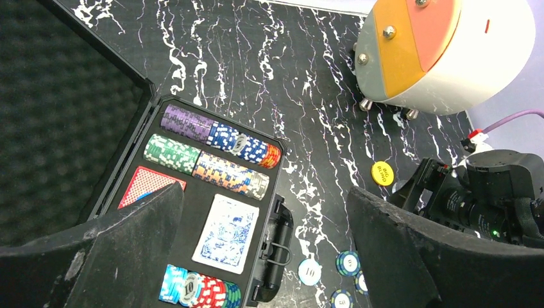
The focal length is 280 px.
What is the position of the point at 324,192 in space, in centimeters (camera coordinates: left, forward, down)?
(-10.5, 50.4, 6.4)

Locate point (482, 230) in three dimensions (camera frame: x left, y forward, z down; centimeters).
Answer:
(-28.7, 36.6, 9.8)

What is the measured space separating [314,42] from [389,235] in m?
0.60

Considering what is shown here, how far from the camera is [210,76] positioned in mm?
505

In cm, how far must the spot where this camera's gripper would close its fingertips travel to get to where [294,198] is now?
33.9

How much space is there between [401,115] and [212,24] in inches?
17.92

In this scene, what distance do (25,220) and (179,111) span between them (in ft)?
0.70

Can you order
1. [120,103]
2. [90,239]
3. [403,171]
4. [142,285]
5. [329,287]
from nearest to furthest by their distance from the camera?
[90,239]
[142,285]
[120,103]
[329,287]
[403,171]

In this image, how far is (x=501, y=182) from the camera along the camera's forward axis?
0.33 metres

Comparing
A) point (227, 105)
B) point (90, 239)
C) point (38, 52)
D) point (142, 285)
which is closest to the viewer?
point (90, 239)

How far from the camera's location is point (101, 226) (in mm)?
89

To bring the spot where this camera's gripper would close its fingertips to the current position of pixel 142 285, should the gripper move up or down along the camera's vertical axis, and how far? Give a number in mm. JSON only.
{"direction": "down", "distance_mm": 32}

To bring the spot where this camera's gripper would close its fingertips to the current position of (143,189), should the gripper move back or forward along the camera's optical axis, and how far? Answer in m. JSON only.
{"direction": "forward", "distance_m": 0.202}

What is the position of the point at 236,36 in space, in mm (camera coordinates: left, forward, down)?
(61, 552, -239)

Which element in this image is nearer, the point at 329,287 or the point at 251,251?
the point at 251,251

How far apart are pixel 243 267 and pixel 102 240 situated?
312mm

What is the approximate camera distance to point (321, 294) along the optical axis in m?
0.44

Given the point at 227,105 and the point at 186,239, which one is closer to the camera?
the point at 186,239

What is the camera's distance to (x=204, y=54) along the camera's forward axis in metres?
0.52

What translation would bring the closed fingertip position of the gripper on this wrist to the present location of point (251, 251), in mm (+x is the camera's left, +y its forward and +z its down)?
(19, 227, 112)

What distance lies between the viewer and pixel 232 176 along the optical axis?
0.39 m

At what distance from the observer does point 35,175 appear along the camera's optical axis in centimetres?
30.0

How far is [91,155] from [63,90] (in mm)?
82

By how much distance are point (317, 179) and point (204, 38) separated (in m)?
0.34

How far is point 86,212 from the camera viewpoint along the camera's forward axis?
33.0 centimetres

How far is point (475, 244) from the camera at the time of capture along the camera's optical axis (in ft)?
0.23

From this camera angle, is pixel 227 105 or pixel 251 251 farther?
pixel 227 105
